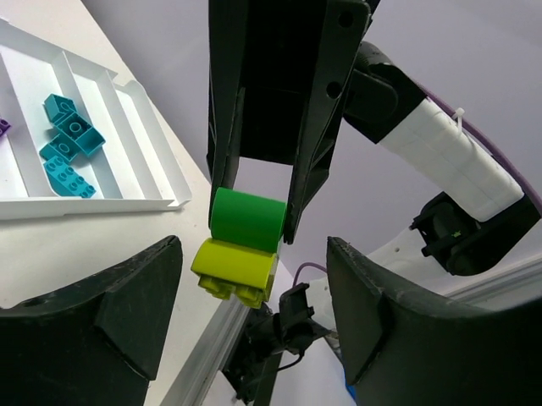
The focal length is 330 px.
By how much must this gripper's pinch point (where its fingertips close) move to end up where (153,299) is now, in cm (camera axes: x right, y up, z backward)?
(-3.2, -1.5, 3.8)

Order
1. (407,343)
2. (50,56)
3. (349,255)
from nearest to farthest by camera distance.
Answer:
(407,343)
(349,255)
(50,56)

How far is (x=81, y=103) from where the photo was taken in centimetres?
48.2

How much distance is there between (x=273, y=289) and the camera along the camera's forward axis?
2.454ft

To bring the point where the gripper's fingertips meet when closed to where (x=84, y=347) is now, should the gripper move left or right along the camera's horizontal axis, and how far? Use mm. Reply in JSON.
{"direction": "left", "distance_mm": 33}

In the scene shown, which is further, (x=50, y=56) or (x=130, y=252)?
(x=50, y=56)

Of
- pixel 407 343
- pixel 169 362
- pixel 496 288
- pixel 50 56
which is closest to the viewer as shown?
pixel 407 343

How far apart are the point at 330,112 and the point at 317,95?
0.036ft

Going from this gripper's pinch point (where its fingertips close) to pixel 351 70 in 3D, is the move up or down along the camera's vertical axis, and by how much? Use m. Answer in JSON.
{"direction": "up", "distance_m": 0.086}

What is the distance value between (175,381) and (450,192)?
0.398m

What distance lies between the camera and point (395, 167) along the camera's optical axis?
28.27 inches

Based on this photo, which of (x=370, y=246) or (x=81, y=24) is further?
(x=370, y=246)

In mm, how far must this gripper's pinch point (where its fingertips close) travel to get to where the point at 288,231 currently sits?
21

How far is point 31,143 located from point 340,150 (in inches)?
22.28

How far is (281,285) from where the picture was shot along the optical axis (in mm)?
786

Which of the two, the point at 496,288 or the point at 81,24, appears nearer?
the point at 81,24

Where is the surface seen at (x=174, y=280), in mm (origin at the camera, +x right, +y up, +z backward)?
(-37, -31, -139)

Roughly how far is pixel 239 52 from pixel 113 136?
0.453 metres

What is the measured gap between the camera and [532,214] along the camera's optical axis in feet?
1.167

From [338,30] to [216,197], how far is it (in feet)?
0.333

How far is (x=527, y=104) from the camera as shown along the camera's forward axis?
0.617 meters

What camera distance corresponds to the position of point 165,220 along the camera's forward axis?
0.559 metres

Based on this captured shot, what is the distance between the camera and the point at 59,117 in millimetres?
451

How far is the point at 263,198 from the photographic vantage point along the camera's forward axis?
14.6 cm

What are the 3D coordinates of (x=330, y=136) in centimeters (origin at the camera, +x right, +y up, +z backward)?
(4.0, 4.3, -20.3)

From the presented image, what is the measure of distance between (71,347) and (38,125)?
1.536ft

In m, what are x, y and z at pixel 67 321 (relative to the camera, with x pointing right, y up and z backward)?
(-0.039, -0.023, -0.064)
